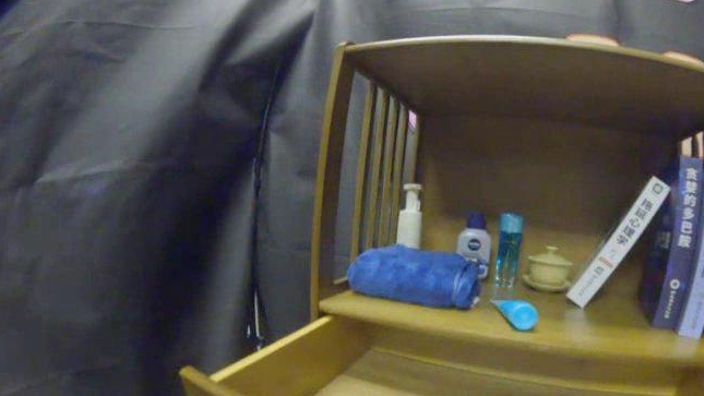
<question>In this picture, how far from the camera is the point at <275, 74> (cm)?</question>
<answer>86.9 centimetres</answer>
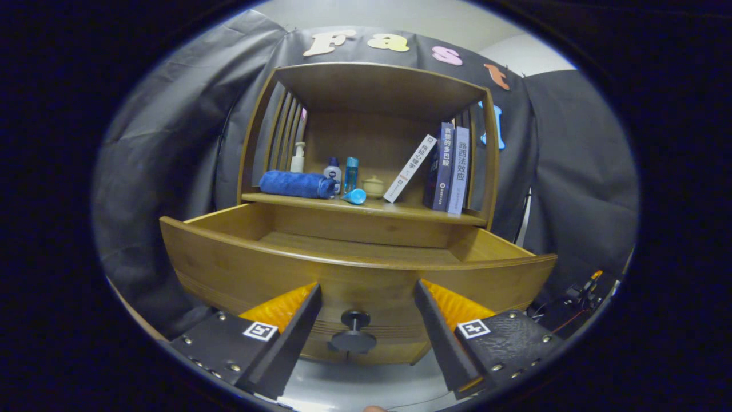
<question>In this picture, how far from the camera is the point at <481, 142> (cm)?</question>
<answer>66.8 centimetres</answer>
